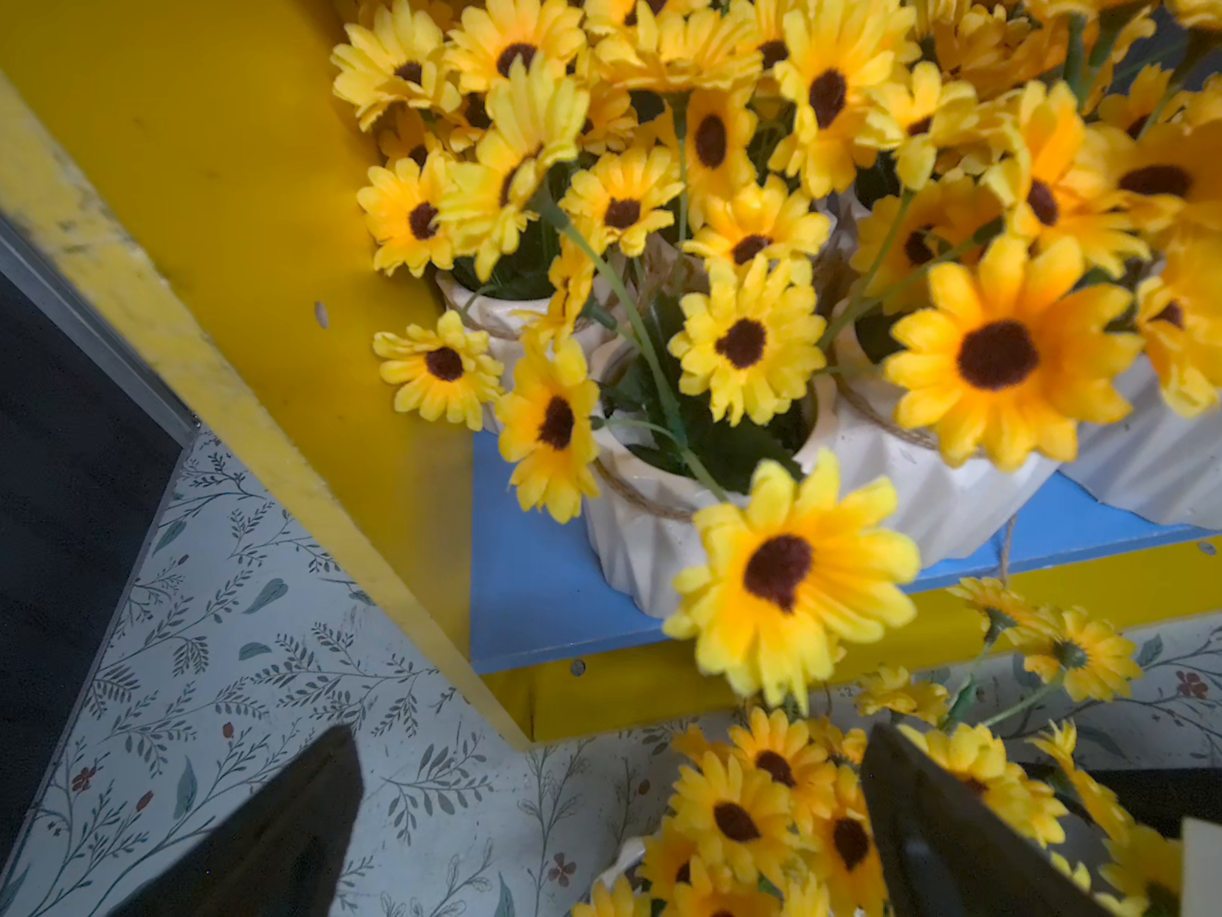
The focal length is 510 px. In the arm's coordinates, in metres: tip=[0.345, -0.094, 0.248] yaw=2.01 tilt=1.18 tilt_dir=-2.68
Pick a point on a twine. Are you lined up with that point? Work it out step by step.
Twine: at (615, 482)
Where the gripper would land, going straight down: (633, 869)
Offset right in the image ≈ 0.002 m
Offset up in the image ≈ 0.075 m
Image right, in the arm's axes = (cos(yaw), sin(yaw)) = (cos(2.01), sin(2.01)) = (-0.425, 0.905)
Image up, in the arm's axes = (-sin(yaw), cos(yaw)) = (-0.905, -0.425)
Move = offset right × image right + offset up × image up = 0.002 × (-0.425, 0.905) + 0.075 × (-0.905, -0.425) = (-0.069, -0.030) m
Target = tip + move = (0.345, -0.094) + (-0.069, -0.030) = (0.276, -0.124) m
Length of the move = √((-0.069)² + (-0.030)²) = 0.075 m
Lined up (within 0.02 m)? 0.075 ≥ 0.02, so no
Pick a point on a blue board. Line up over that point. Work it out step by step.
Blue board: at (549, 613)
Where the gripper would land, going straight down: (633, 869)
Offset right in the image ≈ -0.029 m
Offset up in the image ≈ 0.069 m
Image right, in the arm's axes = (cos(yaw), sin(yaw)) = (cos(2.01), sin(2.01)) = (-0.425, 0.905)
Image up, in the arm's axes = (-sin(yaw), cos(yaw)) = (-0.905, -0.425)
Move = offset right × image right + offset up × image up = -0.029 × (-0.425, 0.905) + 0.069 × (-0.905, -0.425) = (-0.050, -0.056) m
Target = tip + move = (0.345, -0.094) + (-0.050, -0.056) = (0.295, -0.150) m
Length of the move = √((-0.050)² + (-0.056)²) = 0.075 m
Lined up to begin with (within 0.02 m)? 0.075 ≥ 0.02, so no
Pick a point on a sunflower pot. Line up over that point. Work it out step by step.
Sunflower pot: at (641, 529)
Where the gripper would land, going straight down: (633, 869)
Offset right in the image ≈ 0.009 m
Offset up in the image ≈ 0.066 m
Image right, in the arm's axes = (cos(yaw), sin(yaw)) = (cos(2.01), sin(2.01)) = (-0.425, 0.905)
Image up, in the arm's axes = (-sin(yaw), cos(yaw)) = (-0.905, -0.425)
Move = offset right × image right + offset up × image up = 0.009 × (-0.425, 0.905) + 0.066 × (-0.905, -0.425) = (-0.064, -0.020) m
Target = tip + move = (0.345, -0.094) + (-0.064, -0.020) = (0.281, -0.114) m
Length of the move = √((-0.064)² + (-0.020)²) = 0.067 m
Lined up to begin with (within 0.02 m)? 0.067 ≥ 0.02, so no
